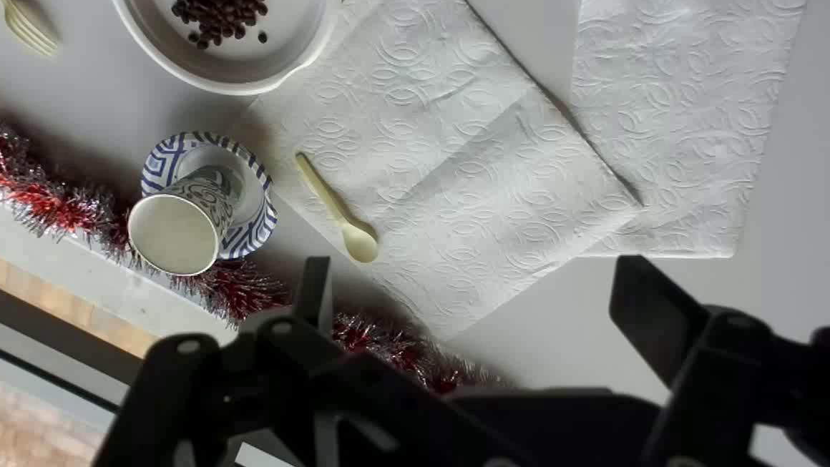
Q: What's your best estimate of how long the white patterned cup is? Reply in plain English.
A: 11.1 centimetres, roughly.
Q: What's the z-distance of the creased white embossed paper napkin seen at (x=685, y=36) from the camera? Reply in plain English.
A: About 46.7 centimetres.
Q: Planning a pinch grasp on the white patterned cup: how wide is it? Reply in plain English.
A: I'd say 7.8 centimetres.
